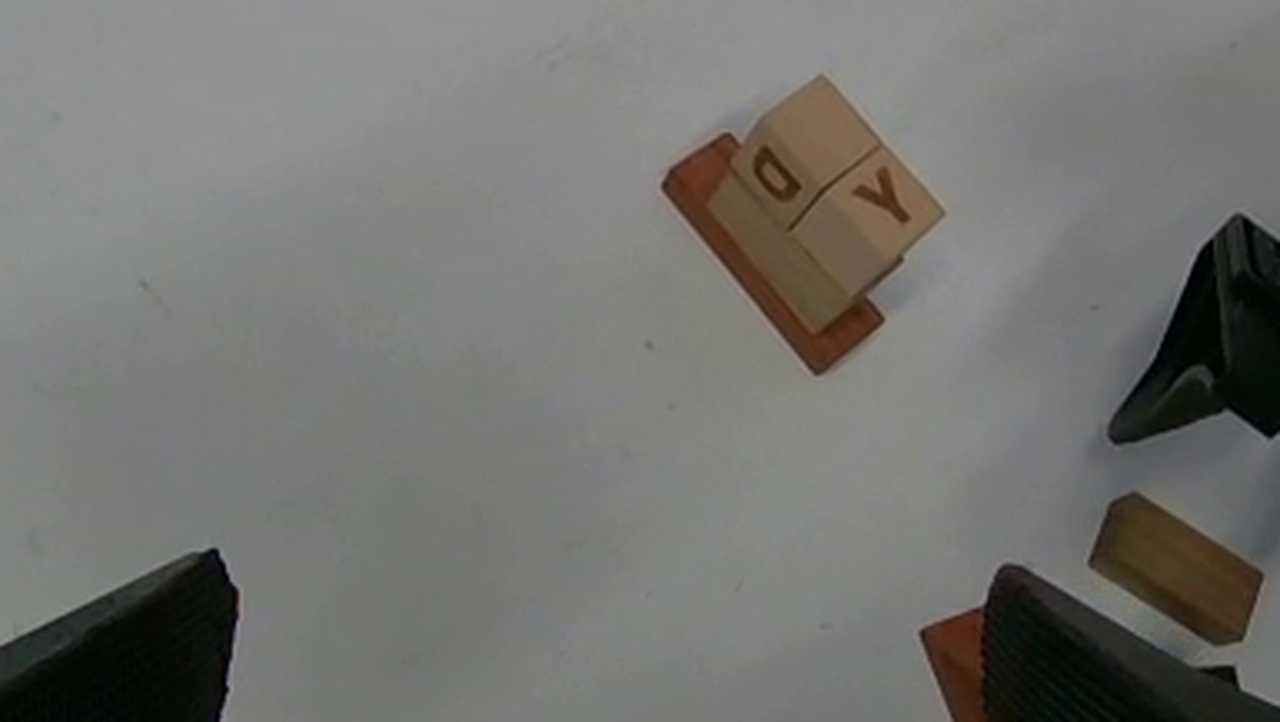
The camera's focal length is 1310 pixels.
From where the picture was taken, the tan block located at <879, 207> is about 40 cm away.
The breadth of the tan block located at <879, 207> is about 4 cm.
